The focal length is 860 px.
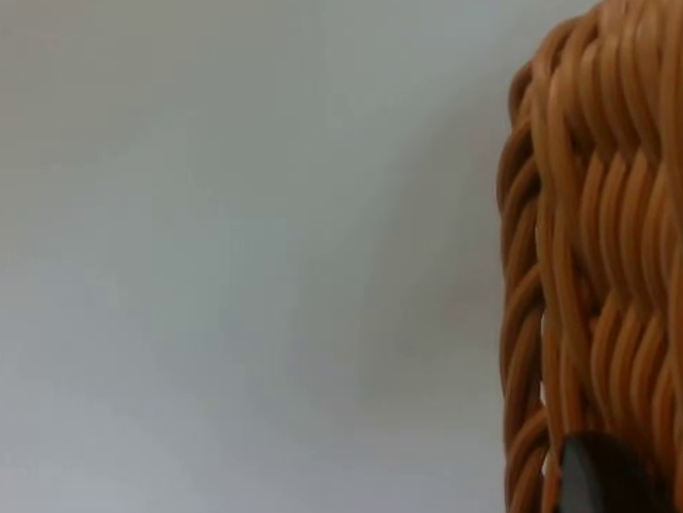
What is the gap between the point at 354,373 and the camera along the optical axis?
27.8 centimetres

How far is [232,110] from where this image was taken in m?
0.262

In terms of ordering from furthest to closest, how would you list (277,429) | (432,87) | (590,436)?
1. (432,87)
2. (277,429)
3. (590,436)

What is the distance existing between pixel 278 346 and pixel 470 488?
8.8 cm

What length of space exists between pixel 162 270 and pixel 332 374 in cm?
6.5

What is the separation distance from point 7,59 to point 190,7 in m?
0.057

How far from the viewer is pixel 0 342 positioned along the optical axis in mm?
222

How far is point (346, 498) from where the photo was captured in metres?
0.272

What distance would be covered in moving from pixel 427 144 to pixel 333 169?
1.59 inches

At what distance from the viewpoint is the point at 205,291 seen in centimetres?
25.3

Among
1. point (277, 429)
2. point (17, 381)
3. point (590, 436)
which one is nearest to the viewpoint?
point (590, 436)

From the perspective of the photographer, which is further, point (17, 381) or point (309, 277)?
point (309, 277)

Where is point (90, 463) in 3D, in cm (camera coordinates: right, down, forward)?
(-6.8, 5.6, 23.1)

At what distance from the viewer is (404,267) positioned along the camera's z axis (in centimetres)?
29.1

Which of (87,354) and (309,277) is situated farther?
(309,277)

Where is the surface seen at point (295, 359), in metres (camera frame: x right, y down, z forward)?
(-0.014, 0.032, 0.267)

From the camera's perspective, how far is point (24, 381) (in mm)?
224

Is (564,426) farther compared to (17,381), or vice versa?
(17,381)

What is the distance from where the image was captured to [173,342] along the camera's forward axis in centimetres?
24.6

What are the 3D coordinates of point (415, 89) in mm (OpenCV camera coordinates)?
(26, -58, 300)

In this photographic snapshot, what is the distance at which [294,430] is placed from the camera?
26.4cm

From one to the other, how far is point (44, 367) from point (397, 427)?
11.6cm
